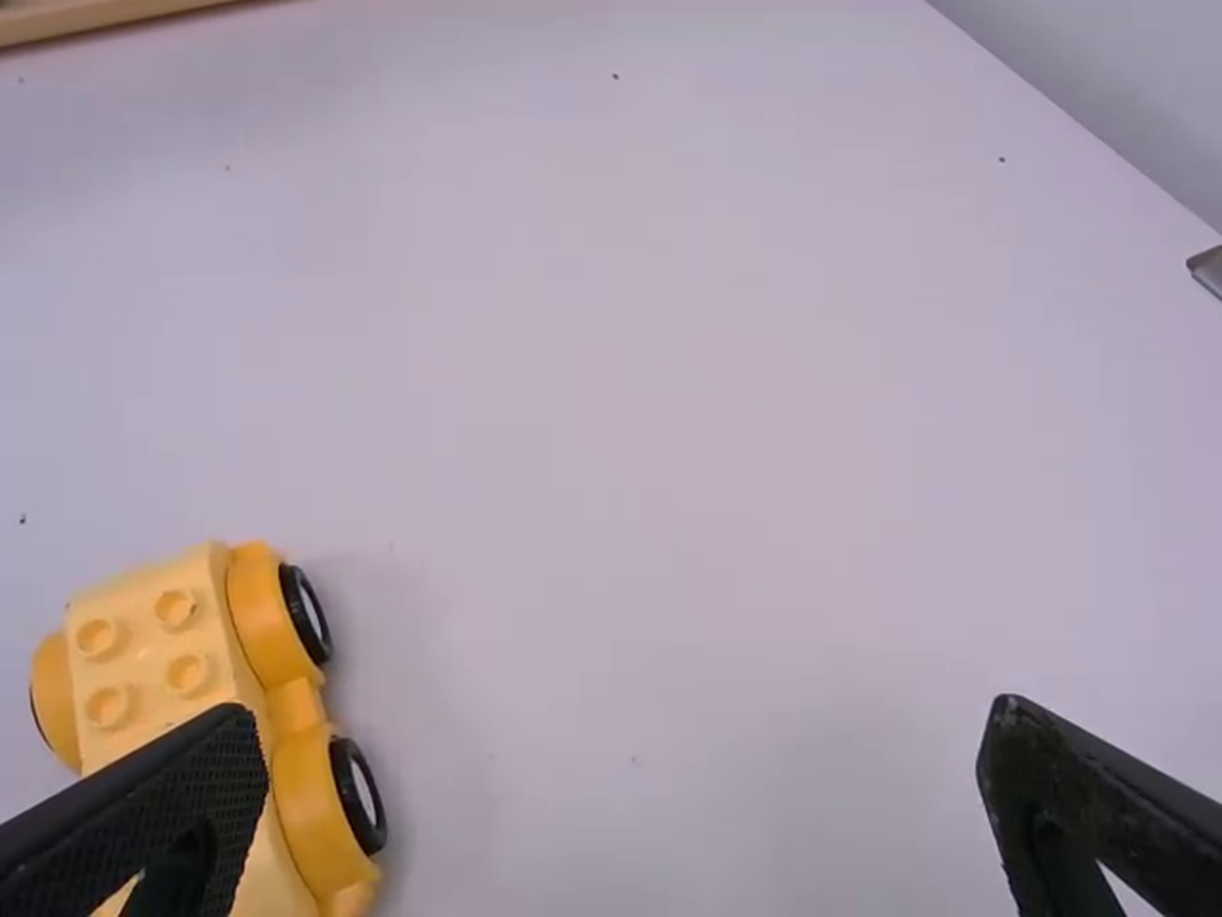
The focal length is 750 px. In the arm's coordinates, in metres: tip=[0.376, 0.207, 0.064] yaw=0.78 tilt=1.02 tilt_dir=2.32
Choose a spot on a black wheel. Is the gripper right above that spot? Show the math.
Black wheel: pixel (354, 778)
Spot straight below the gripper: (600, 838)
Gap right in the picture: about -0.057 m
Gap up in the picture: about 0.010 m
Picture right, in the arm's axes = (cos(yaw), sin(yaw)) = (cos(0.78), sin(0.78)) = (0.711, 0.703)
Picture up, in the arm's axes = (-sin(yaw), cos(yaw)) = (-0.703, 0.711)
Move = gap right * picture right + gap up * picture up = -0.057 * (0.711, 0.703) + 0.010 * (-0.703, 0.711) = (-0.048, -0.033) m
New position = tip + move = (0.376, 0.207) + (-0.048, -0.033) = (0.328, 0.174) m
Length of the move = sqrt((-0.048)^2 + (-0.033)^2) = 0.058 m
Lined up (within 0.02 m)? 0.058 >= 0.02, so no
